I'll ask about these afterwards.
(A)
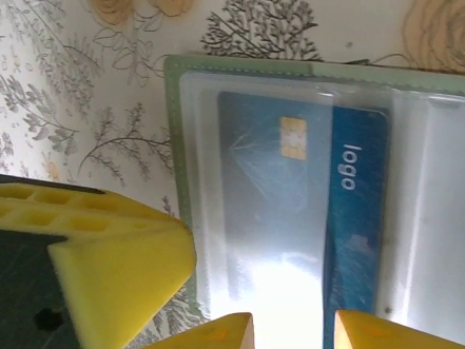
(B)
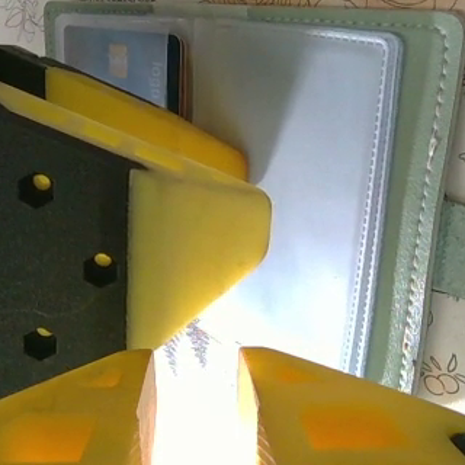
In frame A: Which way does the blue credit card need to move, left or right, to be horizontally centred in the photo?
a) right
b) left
b) left
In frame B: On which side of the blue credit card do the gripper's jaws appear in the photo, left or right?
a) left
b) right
b) right
